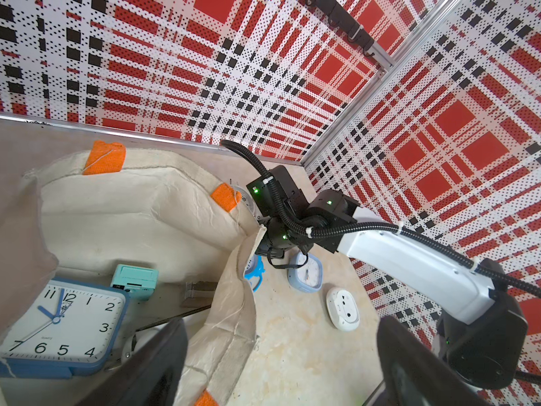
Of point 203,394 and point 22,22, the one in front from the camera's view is point 203,394.
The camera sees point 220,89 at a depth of 61.4 centimetres.
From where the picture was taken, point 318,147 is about 95.2 centimetres away.
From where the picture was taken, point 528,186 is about 49.9 centimetres away.
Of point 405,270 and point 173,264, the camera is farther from point 173,264.
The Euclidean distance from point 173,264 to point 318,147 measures 72.7 centimetres.
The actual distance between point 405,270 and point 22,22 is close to 67.6 centimetres.
